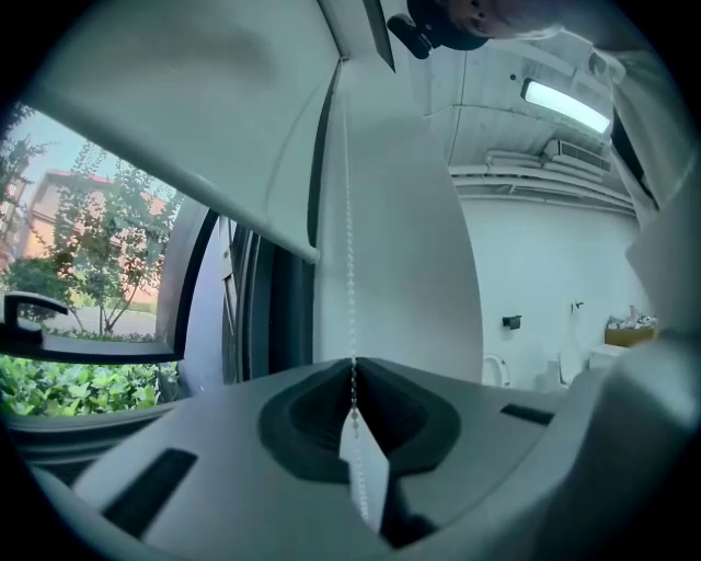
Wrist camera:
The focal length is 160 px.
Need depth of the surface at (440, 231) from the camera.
about 20.9 cm
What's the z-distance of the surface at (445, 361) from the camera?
about 18.0 cm
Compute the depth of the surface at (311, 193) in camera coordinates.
about 25.4 cm
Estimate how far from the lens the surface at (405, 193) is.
about 23.5 cm
